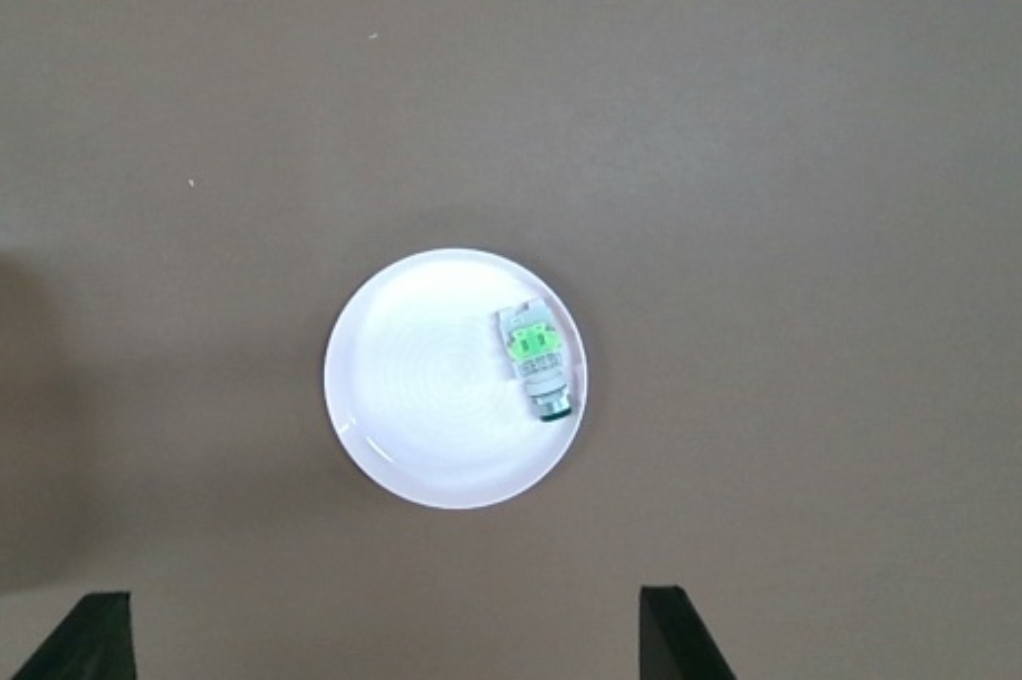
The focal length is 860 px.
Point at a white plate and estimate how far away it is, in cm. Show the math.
Position in the image: (429, 410)
Edges: (325, 378), (585, 378)
Span in the image = 585 − 325 = 260 px
Physical span ≈ 18.3 cm
Depth = focal length × physical span ÷ span in the image = 860 × 18.3 ÷ 260 = 60.5 cm
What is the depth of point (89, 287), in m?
0.631
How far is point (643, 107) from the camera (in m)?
0.599
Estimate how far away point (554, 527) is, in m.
0.624
